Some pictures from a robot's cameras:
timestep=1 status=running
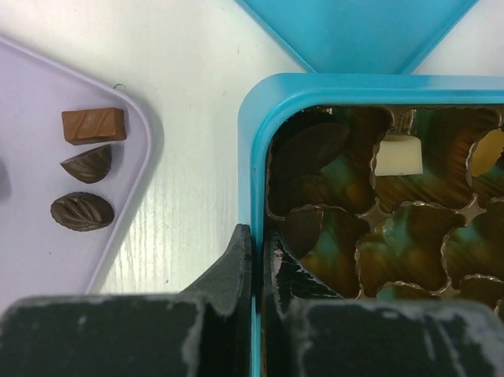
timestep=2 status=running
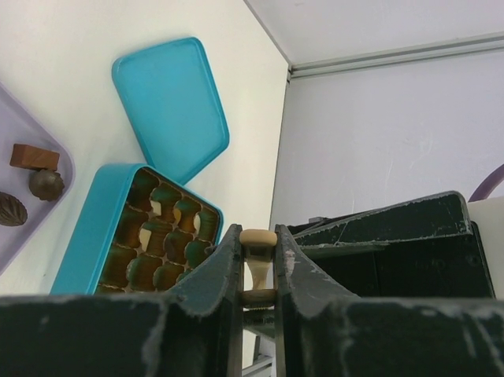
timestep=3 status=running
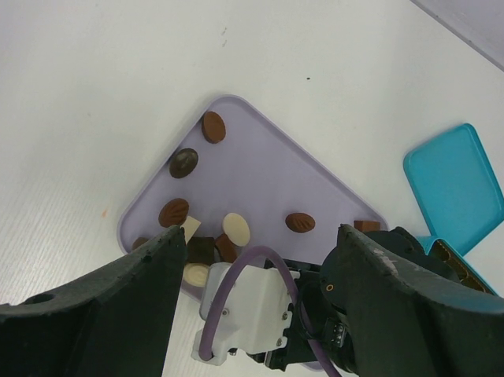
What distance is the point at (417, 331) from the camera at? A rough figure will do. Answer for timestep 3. 7 centimetres
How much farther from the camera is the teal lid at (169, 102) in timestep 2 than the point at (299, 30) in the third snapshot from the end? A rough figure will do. 25 centimetres
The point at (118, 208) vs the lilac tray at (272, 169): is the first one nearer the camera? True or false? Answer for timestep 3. true
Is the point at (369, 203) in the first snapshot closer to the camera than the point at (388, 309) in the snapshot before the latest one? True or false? false
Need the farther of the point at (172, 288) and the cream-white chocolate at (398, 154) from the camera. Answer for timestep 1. the point at (172, 288)
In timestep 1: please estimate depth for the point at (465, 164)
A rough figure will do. 16 centimetres
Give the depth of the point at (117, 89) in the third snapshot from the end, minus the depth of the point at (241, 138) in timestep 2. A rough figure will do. -43 centimetres
